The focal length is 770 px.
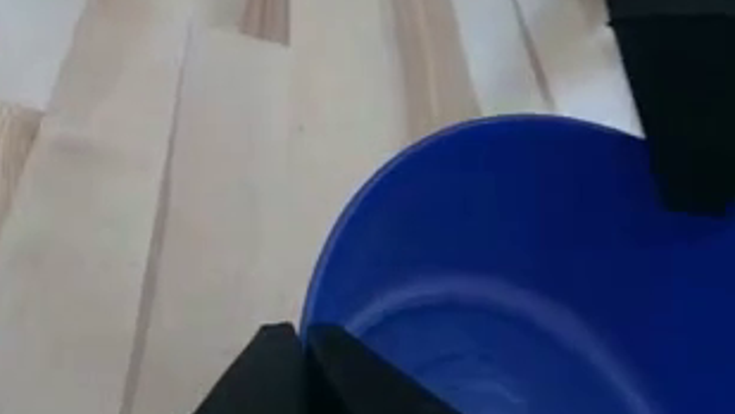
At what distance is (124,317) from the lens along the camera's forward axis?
0.215 meters

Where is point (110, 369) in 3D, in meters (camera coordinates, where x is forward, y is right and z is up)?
(0.202, -0.070, -0.045)

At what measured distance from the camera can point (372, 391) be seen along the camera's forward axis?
8.3 cm

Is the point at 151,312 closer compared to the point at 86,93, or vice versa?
the point at 151,312

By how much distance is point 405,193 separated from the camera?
0.499 ft

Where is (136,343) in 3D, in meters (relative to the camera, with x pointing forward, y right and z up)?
(0.211, -0.066, -0.039)

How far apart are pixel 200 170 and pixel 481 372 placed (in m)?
0.136

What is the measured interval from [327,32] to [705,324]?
0.235 m

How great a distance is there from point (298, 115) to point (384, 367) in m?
0.230

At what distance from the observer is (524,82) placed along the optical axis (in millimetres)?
401

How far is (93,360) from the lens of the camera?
20.2 centimetres

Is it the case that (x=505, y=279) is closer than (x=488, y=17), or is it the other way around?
(x=505, y=279)

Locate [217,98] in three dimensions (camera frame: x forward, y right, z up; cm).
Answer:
(30.0, -6.0, 4.3)

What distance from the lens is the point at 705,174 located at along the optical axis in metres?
0.168

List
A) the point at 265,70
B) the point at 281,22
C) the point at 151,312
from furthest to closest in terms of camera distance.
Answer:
the point at 281,22
the point at 265,70
the point at 151,312

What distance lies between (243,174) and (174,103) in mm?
42

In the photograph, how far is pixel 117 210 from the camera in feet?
0.789

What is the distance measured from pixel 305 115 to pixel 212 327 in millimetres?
116

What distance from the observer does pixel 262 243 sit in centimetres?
25.7

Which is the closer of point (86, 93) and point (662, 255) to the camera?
point (662, 255)

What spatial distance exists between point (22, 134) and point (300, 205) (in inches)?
3.92

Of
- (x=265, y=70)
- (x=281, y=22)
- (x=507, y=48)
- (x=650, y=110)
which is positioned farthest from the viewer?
(x=507, y=48)

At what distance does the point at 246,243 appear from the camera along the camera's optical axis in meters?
0.253
